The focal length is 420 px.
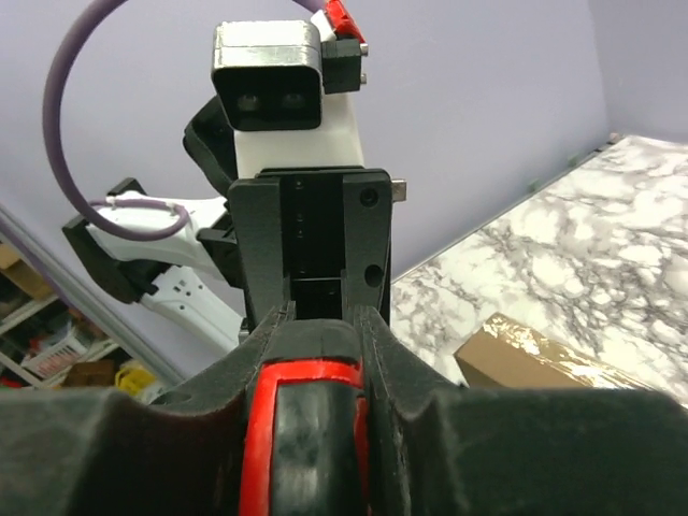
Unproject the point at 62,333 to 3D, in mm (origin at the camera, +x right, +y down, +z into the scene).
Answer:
(-1552, 397, 2273)

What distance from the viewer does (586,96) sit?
0.847 m

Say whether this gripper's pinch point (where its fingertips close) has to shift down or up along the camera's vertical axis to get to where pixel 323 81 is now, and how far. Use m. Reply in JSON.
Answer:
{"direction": "up", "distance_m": 0.095}

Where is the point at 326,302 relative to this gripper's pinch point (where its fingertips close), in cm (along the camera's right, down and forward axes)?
(-0.4, 0.0, 5.3)

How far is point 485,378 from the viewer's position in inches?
14.73

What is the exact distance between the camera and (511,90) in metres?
0.799

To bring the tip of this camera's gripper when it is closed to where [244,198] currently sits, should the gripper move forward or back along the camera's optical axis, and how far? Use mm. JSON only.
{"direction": "forward", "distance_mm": 26}

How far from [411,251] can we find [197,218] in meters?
0.589

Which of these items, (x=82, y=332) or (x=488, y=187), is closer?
(x=488, y=187)

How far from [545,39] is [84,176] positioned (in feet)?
2.744

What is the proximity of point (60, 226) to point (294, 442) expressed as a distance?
2.527ft

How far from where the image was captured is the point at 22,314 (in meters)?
2.183

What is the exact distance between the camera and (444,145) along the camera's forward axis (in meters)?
0.809

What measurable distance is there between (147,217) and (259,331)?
1.072ft

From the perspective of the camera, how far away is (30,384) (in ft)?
7.427

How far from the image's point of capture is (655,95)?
75.5 cm

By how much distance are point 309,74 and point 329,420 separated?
5.14 inches

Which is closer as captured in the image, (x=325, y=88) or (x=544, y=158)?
(x=325, y=88)

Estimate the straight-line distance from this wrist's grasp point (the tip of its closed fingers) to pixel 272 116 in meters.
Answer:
0.092

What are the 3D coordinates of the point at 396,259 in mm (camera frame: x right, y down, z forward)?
(102, -3, 886)

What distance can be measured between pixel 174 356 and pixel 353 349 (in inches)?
31.87

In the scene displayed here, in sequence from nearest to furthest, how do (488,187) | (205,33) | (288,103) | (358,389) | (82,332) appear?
1. (358,389)
2. (288,103)
3. (205,33)
4. (488,187)
5. (82,332)

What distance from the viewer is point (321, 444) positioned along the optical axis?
73 millimetres

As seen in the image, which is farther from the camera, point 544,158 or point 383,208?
point 544,158

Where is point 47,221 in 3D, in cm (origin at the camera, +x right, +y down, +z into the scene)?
(-48.8, -6.4, 67.9)

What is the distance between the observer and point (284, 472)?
6.9 cm

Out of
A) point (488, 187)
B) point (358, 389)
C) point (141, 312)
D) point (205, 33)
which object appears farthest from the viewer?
point (488, 187)
